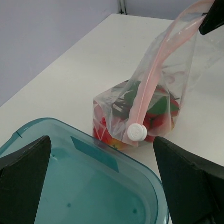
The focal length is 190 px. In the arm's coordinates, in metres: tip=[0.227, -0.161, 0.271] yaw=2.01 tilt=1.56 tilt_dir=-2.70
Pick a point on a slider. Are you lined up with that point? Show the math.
Slider: pixel (136, 131)
Going straight down, the gripper lands at: (138, 218)
Offset right in the picture ≈ 0.025 m
Offset up in the picture ≈ 0.027 m
Picture right, in the arm's axes = (cos(yaw), sin(yaw)) = (cos(2.01), sin(2.01)) = (-0.425, 0.905)
Picture up, in the arm's axes = (-sin(yaw), cos(yaw)) = (-0.905, -0.425)
Move = offset right · picture right + offset up · picture up = 0.025 · (-0.425, 0.905) + 0.027 · (-0.905, -0.425) = (-0.035, 0.011) m
Target = tip + move = (0.227, -0.161) + (-0.035, 0.011) = (0.192, -0.150) m
Distance to move = √((-0.035)² + 0.011²) = 0.037 m
Lined up (within 0.02 m)? 0.037 ≥ 0.02, so no
